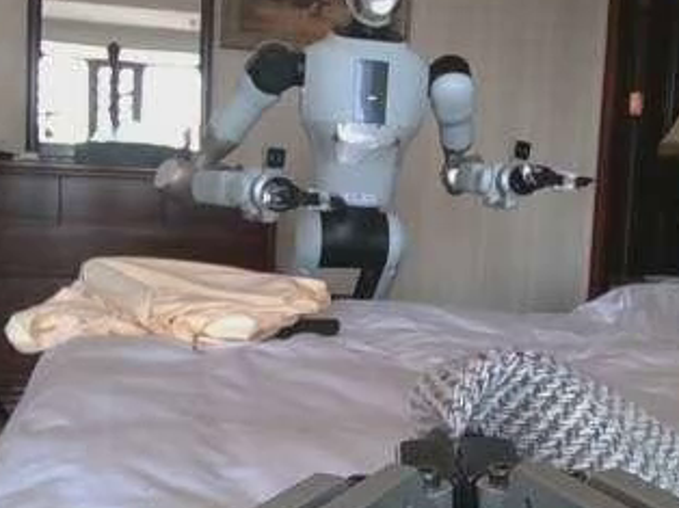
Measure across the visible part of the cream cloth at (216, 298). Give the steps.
True size ≈ 47.7 cm
Edges: (34, 306), (328, 294)
Size in pixels = √((328 - 34)² + (306 - 294)²) = 294 px
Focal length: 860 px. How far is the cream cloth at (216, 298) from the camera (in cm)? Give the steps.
Depth = focal length × true size / size in pixels = 860 × 47.7 / 294 = 139.5 cm
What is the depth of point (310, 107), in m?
1.910
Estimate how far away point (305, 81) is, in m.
1.909
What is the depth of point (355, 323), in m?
1.559
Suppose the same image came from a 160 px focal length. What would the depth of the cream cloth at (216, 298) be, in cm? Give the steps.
Depth = focal length × true size / size in pixels = 160 × 47.7 / 294 = 26.0 cm
